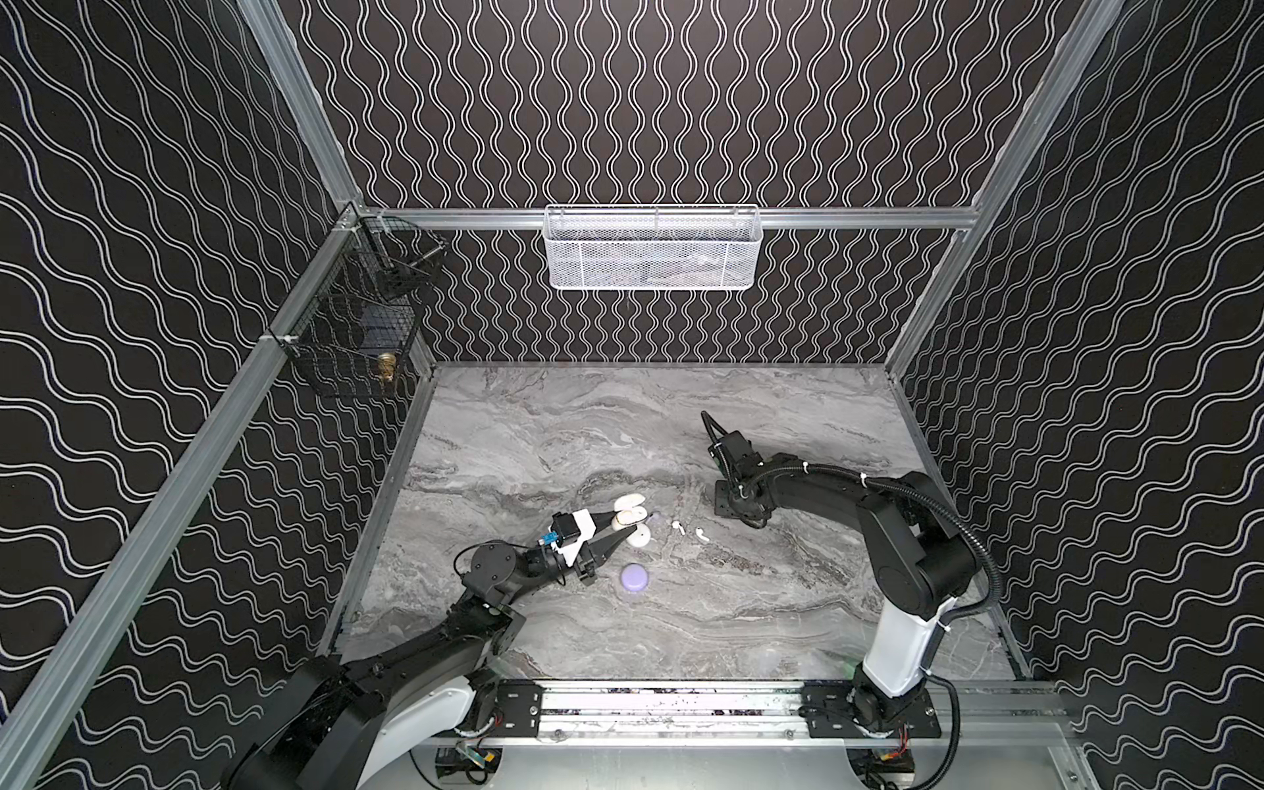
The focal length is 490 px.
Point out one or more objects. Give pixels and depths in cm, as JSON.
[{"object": "aluminium base rail", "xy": [678, 707], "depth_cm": 77.2}, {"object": "purple round disc", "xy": [634, 577], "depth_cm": 88.5}, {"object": "brass fitting in basket", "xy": [386, 361], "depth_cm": 82.6}]
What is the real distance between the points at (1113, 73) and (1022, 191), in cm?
19.1
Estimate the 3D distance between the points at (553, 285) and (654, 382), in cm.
36.9
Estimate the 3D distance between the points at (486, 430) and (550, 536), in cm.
56.3
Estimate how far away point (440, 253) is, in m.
0.930
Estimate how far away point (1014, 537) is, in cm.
87.2
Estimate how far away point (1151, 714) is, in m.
0.630
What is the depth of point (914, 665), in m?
0.600
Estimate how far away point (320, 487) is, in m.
0.858
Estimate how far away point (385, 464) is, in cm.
109.5
